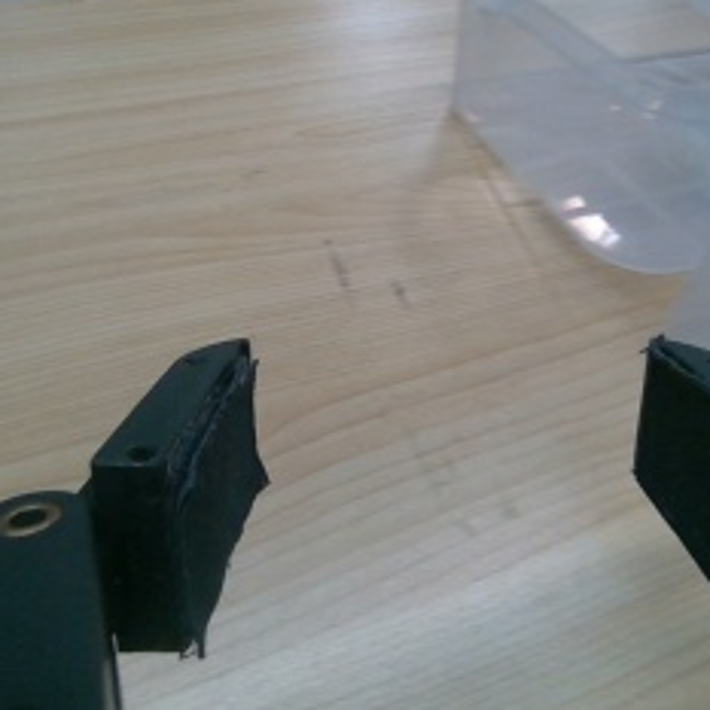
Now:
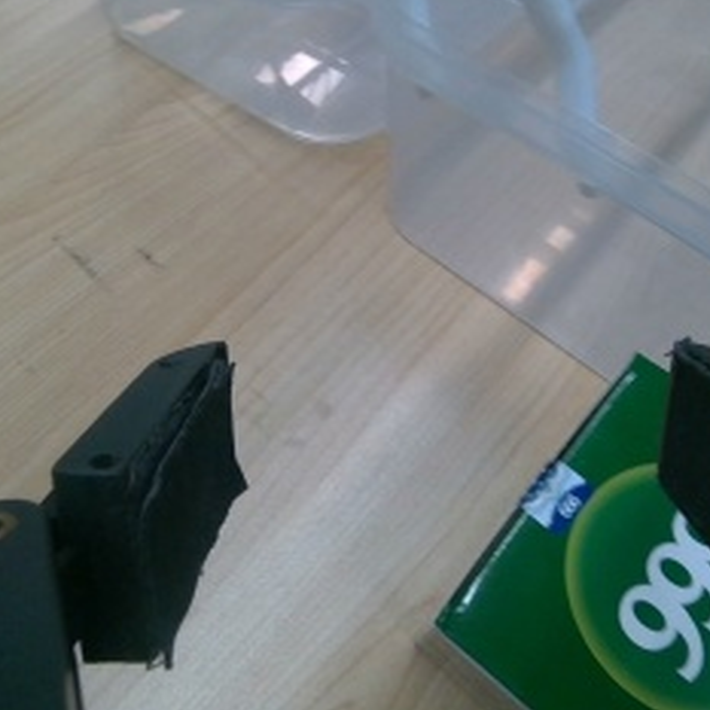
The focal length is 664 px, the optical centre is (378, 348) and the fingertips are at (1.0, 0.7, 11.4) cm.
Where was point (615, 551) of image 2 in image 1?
out of view
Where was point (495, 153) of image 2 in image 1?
out of view
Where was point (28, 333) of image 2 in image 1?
[266, 307]
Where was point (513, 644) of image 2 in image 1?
out of view
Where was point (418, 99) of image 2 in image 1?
out of view
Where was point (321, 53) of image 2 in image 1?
[634, 190]
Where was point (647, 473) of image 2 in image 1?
out of view
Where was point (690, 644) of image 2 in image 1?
out of view
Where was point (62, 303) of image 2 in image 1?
[307, 295]
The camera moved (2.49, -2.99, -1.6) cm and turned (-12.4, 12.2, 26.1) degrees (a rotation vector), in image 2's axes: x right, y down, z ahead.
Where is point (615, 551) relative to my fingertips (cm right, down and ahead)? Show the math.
Same point in image 1: out of view, so can't triangulate
Depth by eye ~ 14.6 cm
Right of the camera = (x - centre x) * depth / focal length = (615 - 378) * 14.6 / 664 = 5.2 cm
Down from the camera = (y - centre y) * depth / focal length = (551 - 348) * 14.6 / 664 = 4.5 cm
Offset = (right, down, depth) - fingertips = (5.2, 4.5, 14.6) - (1.0, 0.7, 11.4) = (4.2, 3.8, 3.2) cm
Is that point where the fingertips would close? no
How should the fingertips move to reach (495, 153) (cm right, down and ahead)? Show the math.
Same point in image 1: out of view, so can't triangulate
Depth by eye ~ 21.8 cm
Right of the camera = (x - centre x) * depth / focal length = (495 - 378) * 21.8 / 664 = 3.8 cm
Down from the camera = (y - centre y) * depth / focal length = (153 - 348) * 21.8 / 664 = -6.4 cm
Offset = (right, down, depth) - fingertips = (3.8, -6.4, 21.8) - (1.0, 0.7, 11.4) = (2.8, -7.1, 10.4) cm
Is that point where the fingertips would close? no
